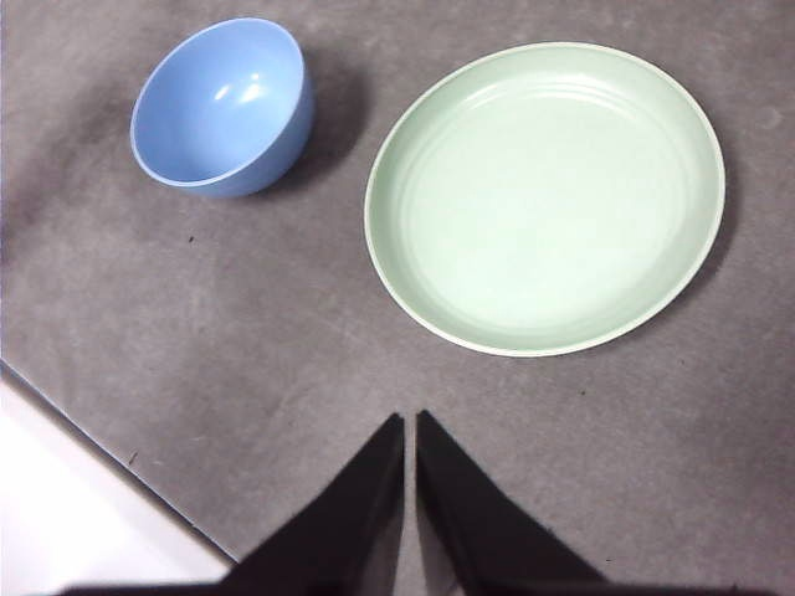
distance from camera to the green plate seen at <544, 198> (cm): 34.0
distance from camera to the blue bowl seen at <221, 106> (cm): 43.3
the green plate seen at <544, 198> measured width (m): 0.198
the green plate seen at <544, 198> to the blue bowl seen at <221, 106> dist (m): 0.259
